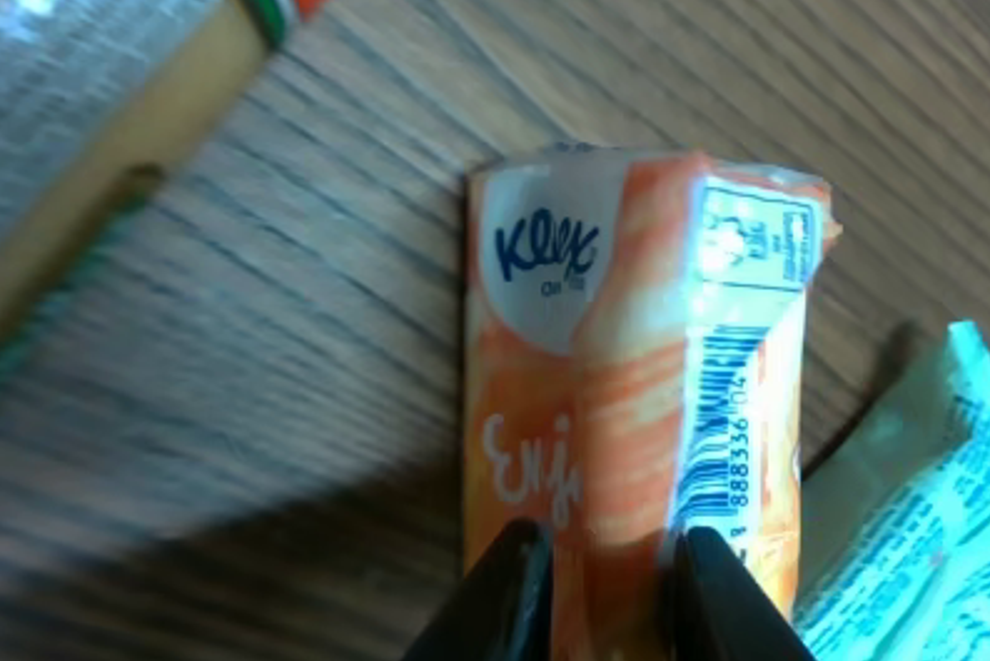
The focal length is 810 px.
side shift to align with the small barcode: 1.1 cm to the right
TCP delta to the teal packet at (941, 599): 6.5 cm to the right / 5.6 cm down / 4.8 cm forward
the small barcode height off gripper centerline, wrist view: 1.1 cm up
